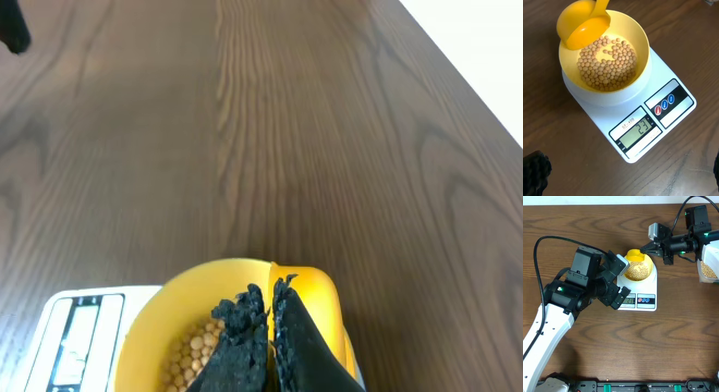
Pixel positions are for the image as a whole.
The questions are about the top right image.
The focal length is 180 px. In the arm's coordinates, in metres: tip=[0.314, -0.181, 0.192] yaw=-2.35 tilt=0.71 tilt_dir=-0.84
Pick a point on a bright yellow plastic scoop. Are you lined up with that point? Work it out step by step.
Bright yellow plastic scoop: pixel (585, 23)
Going straight down, the gripper lands at: (625, 149)
Error right in the image ~ -0.053 m
Error up in the image ~ 0.145 m
Image right, in the arm's axes = (cos(yaw), sin(yaw)) = (cos(-2.35), sin(-2.35)) = (-0.703, -0.711)
Image up, in the arm's axes = (-sin(yaw), cos(yaw)) = (0.711, -0.703)
Move = error right * image right + error up * image up = -0.053 * (-0.703, -0.711) + 0.145 * (0.711, -0.703) = (0.140, -0.064) m
New position = tip + move = (0.314, -0.181) + (0.140, -0.064) = (0.454, -0.245) m
Distance to move = sqrt(0.140**2 + (-0.064)**2) = 0.154 m
Lined up (within 0.02 m)? 0.154 >= 0.02, so no
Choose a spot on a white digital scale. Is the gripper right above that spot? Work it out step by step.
White digital scale: pixel (661, 75)
Going straight down, the gripper lands at: (625, 149)
Error right in the image ~ 0.056 m
Error up in the image ~ 0.120 m
Image right, in the arm's axes = (cos(yaw), sin(yaw)) = (cos(-2.35), sin(-2.35)) = (-0.703, -0.711)
Image up, in the arm's axes = (-sin(yaw), cos(yaw)) = (0.711, -0.703)
Move = error right * image right + error up * image up = 0.056 * (-0.703, -0.711) + 0.120 * (0.711, -0.703) = (0.046, -0.124) m
New position = tip + move = (0.314, -0.181) + (0.046, -0.124) = (0.360, -0.305) m
Distance to move = sqrt(0.046**2 + (-0.124)**2) = 0.132 m
Lined up (within 0.02 m)? 0.132 >= 0.02, so no
